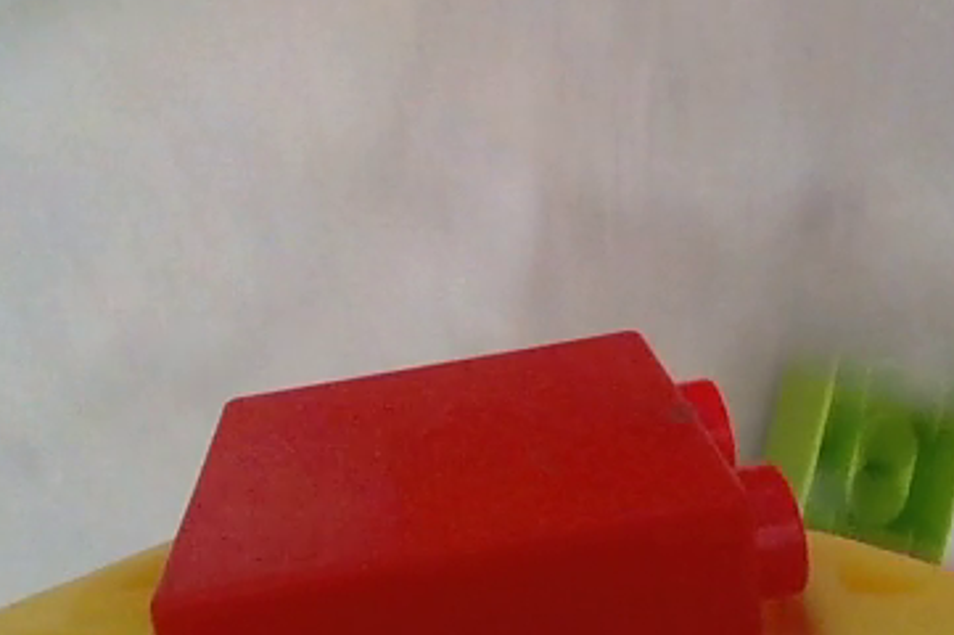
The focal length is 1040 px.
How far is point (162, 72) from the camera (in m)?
0.19
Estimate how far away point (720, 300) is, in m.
0.21
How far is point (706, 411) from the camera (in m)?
0.09
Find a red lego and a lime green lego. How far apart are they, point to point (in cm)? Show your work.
Red lego: pixel (466, 588), depth ≈ 6.5 cm
Lime green lego: pixel (873, 461), depth ≈ 19.4 cm
Gap across the image ≈ 7.5 cm
Depth gap = 19.4 − 6.5 = 12.9 cm
Total distance = √(gap across the image² + depth gap²) = √(7.5² + 12.9²) = 14.9 cm
